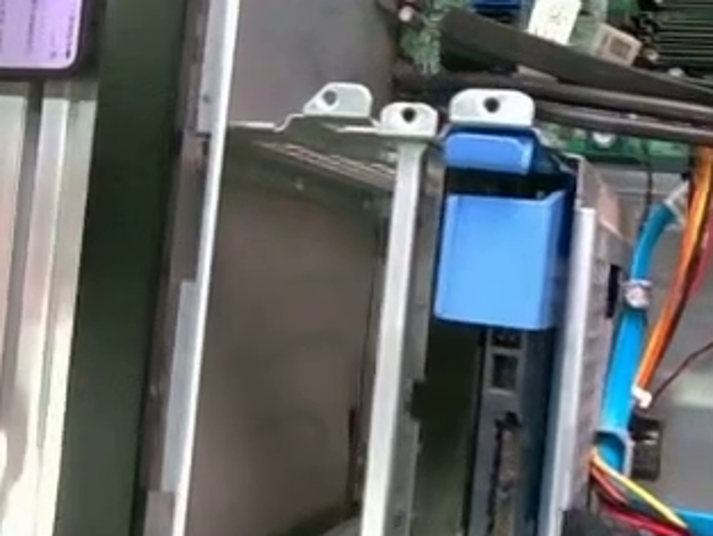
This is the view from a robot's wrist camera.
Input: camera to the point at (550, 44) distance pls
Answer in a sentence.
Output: From the lens, the point at (550, 44) is about 0.251 m away.
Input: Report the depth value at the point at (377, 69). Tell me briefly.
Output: The point at (377, 69) sits 0.334 m from the camera.
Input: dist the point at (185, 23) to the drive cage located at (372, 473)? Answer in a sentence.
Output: The Euclidean distance from the point at (185, 23) to the drive cage located at (372, 473) measures 0.102 m.
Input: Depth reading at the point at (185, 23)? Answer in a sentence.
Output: The camera is separated from the point at (185, 23) by 0.195 m.
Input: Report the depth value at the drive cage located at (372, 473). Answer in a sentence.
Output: Measured from the camera, the drive cage located at (372, 473) is 0.194 m away.
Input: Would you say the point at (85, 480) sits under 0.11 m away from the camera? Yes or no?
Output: no
